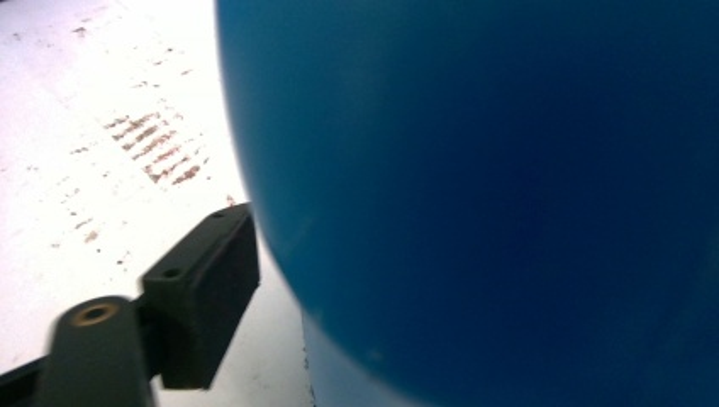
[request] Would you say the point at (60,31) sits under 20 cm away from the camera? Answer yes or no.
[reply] no
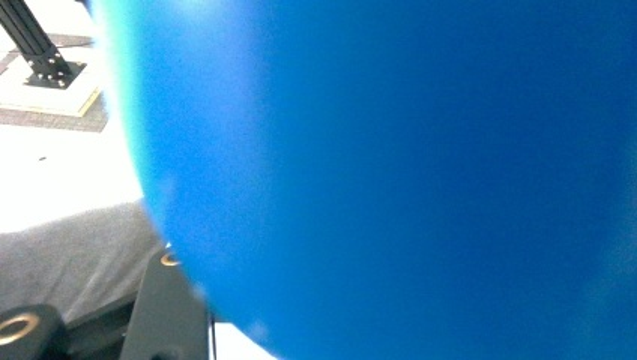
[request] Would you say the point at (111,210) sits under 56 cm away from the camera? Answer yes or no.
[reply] yes
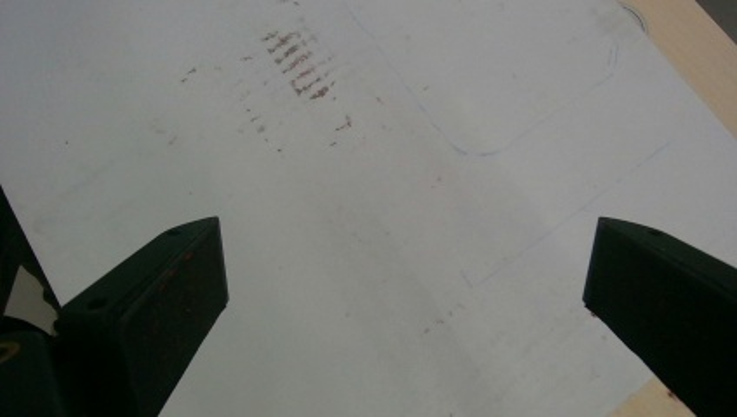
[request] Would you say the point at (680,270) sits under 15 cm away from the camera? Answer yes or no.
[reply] yes
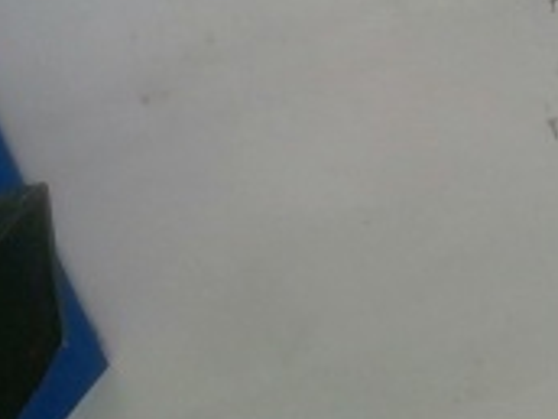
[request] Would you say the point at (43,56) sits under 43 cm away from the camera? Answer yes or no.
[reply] yes
